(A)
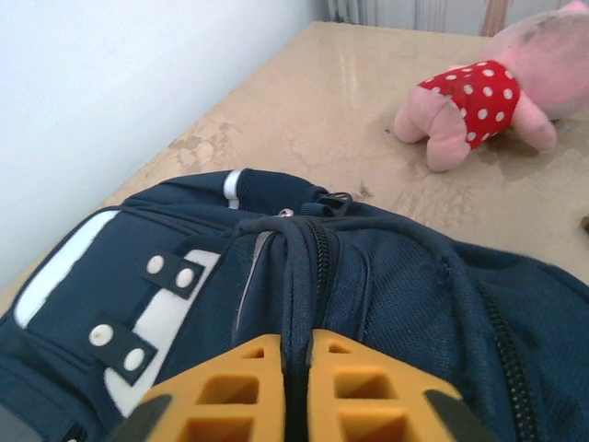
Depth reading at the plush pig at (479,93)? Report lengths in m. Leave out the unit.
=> 0.304
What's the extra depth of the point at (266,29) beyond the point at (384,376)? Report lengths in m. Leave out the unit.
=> 0.523
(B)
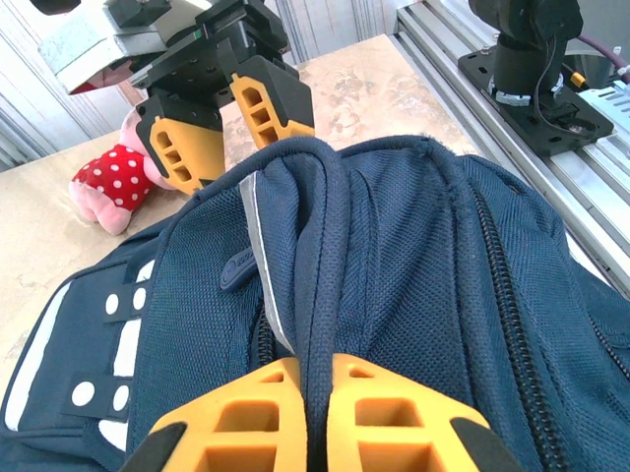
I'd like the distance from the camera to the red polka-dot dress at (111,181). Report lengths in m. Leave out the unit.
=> 0.434
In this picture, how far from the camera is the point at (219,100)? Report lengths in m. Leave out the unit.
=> 0.270
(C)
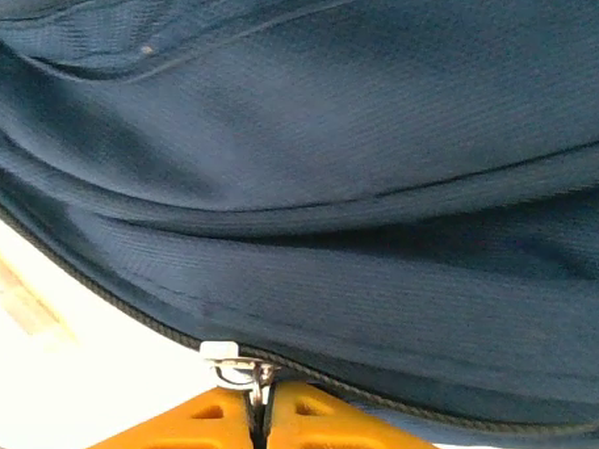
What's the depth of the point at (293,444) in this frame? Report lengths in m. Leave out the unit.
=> 0.069
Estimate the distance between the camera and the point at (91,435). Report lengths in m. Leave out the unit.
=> 0.261
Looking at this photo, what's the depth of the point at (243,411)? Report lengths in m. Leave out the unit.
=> 0.079
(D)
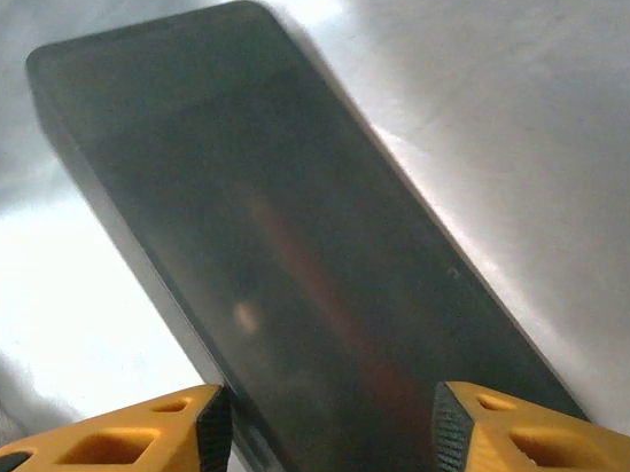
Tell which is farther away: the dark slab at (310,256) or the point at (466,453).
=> dark slab at (310,256)
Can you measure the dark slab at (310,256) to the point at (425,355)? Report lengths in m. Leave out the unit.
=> 0.034
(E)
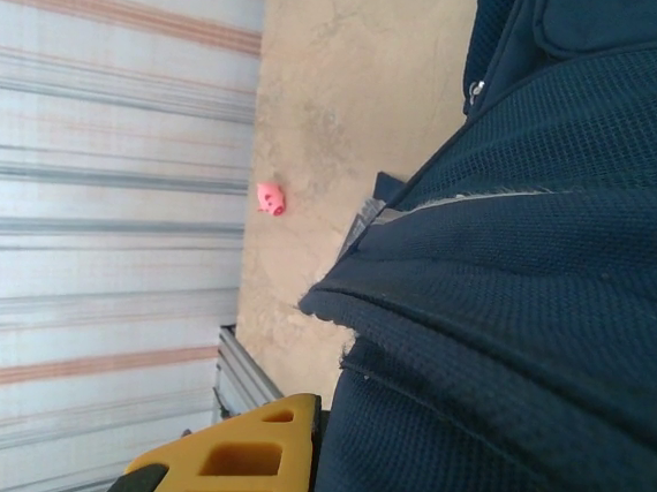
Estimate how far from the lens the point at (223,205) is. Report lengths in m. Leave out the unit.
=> 0.738
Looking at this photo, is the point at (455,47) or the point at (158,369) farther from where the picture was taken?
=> point at (158,369)
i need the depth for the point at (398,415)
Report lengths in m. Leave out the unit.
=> 0.067
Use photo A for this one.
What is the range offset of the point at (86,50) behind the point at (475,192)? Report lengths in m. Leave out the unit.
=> 0.086
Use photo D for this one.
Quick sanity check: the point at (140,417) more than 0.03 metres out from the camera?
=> yes
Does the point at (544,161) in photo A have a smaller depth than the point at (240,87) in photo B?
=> no
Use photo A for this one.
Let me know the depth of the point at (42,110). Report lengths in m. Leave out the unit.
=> 0.394
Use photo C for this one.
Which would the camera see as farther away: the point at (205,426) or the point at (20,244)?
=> point at (20,244)
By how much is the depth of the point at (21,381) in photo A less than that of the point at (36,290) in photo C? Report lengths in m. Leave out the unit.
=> 0.059
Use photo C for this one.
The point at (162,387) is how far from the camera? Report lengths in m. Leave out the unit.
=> 0.233
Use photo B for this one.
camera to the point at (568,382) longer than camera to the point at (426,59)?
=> no
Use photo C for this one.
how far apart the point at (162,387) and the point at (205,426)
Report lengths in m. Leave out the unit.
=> 0.173
